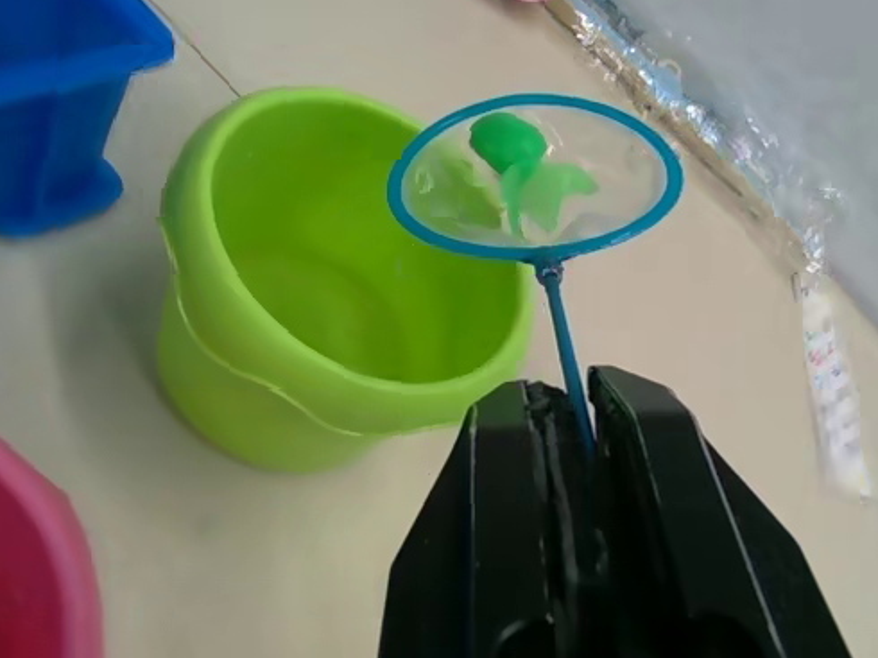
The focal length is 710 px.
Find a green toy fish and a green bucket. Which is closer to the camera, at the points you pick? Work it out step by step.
Green toy fish: at (534, 185), depth ≈ 19.3 cm
Green bucket: at (343, 329), depth ≈ 29.2 cm
Comparison: 19.3 < 29.2
Closer to the camera: green toy fish
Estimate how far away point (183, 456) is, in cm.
25.1
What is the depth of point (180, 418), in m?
0.255
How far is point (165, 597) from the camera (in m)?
0.229
